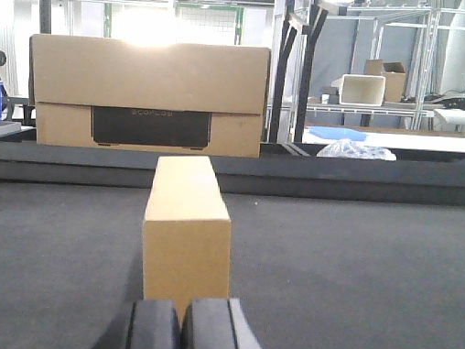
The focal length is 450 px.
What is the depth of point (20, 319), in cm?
43.4
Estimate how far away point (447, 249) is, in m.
0.692
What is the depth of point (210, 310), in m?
0.108
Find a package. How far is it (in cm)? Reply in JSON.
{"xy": [106, 92], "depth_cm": 91.1}
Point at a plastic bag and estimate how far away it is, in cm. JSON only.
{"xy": [344, 147], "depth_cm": 178.3}
